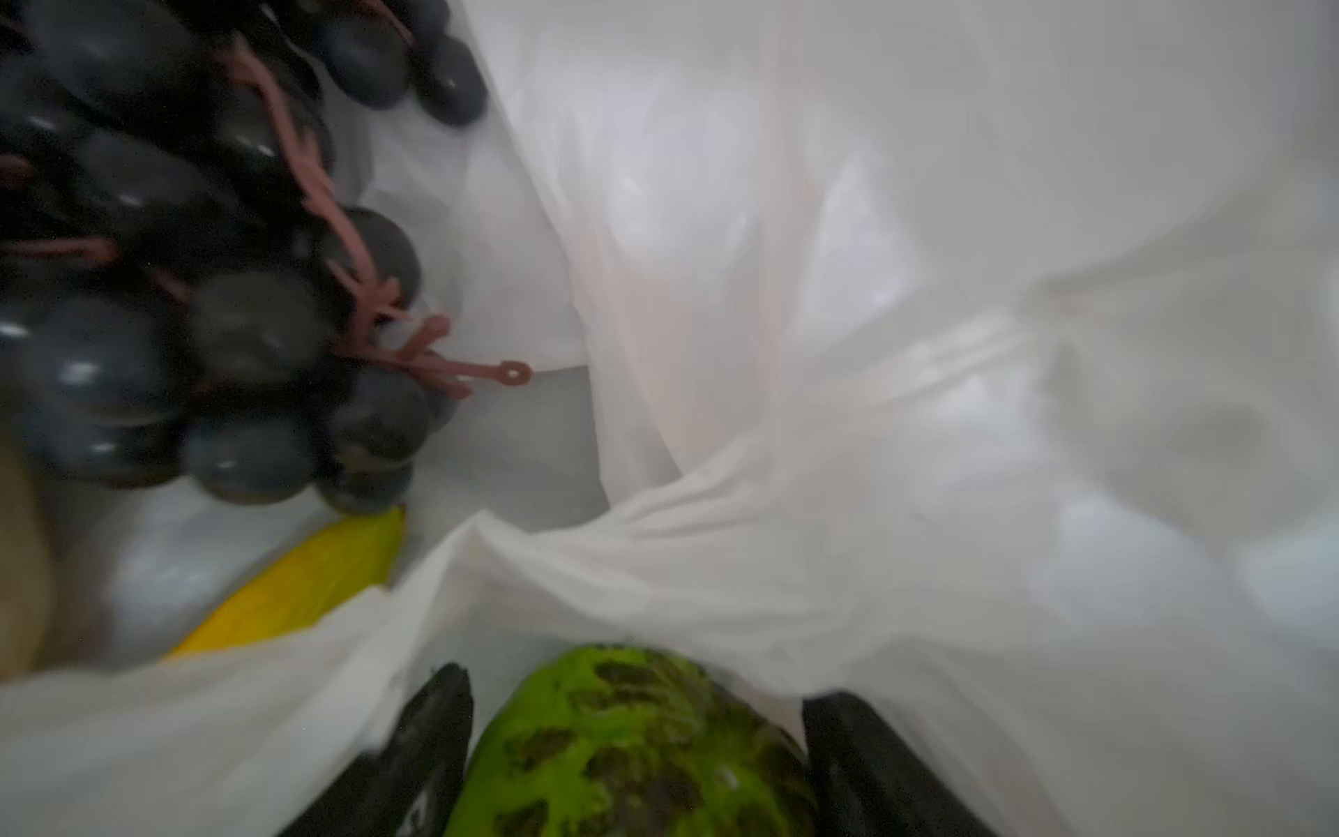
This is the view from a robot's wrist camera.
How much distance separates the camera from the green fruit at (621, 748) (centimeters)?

about 6.8 centimeters

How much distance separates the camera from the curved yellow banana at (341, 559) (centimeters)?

about 10.5 centimeters

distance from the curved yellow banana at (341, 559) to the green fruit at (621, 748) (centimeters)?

about 7.6 centimeters

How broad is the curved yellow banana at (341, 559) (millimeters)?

about 16 millimeters

